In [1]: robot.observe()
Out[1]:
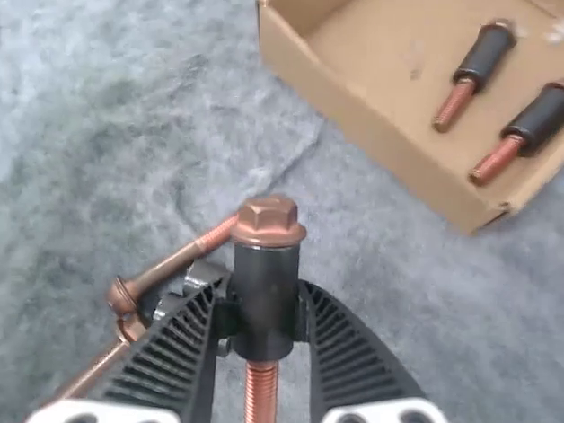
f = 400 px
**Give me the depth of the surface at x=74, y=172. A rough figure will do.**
215mm

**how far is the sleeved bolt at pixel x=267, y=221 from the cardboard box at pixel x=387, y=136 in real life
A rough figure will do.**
94mm

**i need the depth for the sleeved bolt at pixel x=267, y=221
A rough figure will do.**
111mm

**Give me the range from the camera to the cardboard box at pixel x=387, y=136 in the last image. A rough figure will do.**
181mm

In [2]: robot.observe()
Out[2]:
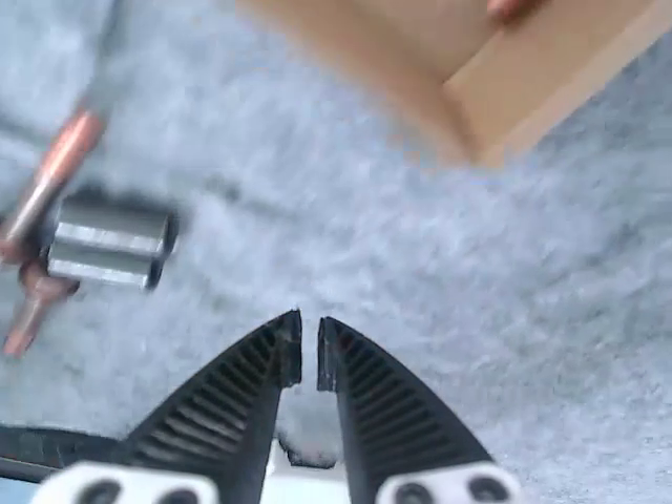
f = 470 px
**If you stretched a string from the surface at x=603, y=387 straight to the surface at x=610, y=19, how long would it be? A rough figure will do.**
176mm

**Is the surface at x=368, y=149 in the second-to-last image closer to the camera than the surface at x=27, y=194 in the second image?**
No

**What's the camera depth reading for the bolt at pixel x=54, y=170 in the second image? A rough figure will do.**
149mm

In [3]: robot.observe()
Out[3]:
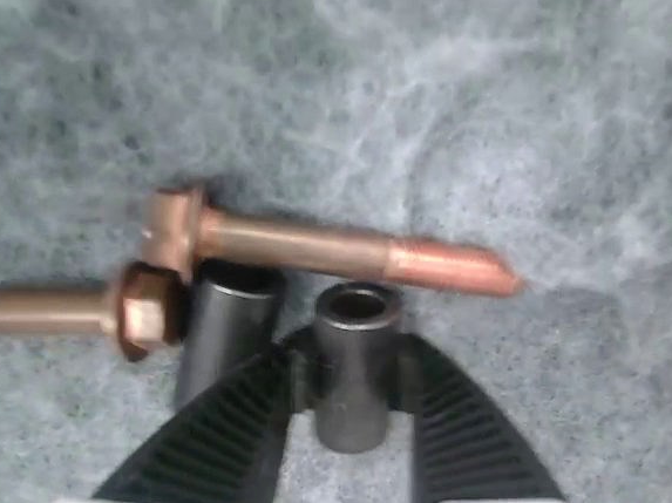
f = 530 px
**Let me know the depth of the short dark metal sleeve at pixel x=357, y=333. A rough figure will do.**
104mm

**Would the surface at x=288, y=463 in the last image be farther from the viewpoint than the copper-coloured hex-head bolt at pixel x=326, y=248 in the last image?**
Yes

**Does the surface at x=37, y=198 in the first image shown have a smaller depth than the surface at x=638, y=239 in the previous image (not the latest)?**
No

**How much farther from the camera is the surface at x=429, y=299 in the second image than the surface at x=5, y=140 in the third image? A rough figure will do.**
84mm

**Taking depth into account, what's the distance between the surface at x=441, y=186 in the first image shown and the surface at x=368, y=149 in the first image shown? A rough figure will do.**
44mm

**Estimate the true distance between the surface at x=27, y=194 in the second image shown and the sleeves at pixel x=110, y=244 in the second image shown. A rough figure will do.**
29mm

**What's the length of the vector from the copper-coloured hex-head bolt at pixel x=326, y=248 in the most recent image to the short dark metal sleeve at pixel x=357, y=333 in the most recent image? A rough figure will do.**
18mm

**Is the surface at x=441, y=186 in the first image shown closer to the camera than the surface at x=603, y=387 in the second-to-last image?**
Yes

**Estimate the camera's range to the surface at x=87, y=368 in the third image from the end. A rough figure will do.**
175mm

